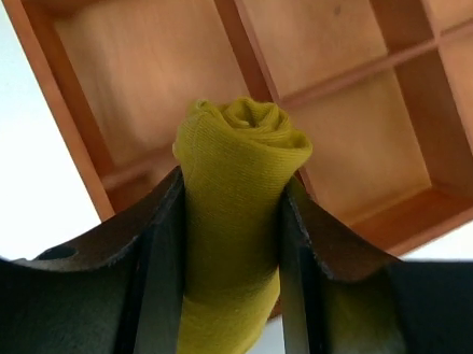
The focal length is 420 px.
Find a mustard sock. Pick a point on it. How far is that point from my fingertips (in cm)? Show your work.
Where the fingertips would meet: pixel (235, 177), depth: about 14.9 cm
Mustard sock: pixel (238, 151), depth: about 11.2 cm
Ahead = object depth - fingertip depth = 11.2 - 14.9 = -3.7 cm
Right of the fingertips: about 0.2 cm
Down from the fingertips: about -1.1 cm
Distance = sqrt(ahead^2 + right^2 + down^2) = sqrt((-3.7)^2 + 0.2^2 + (-1.1)^2) = 3.9 cm
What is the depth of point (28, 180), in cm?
21.5
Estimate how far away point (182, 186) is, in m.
0.12
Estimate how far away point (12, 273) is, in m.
0.04
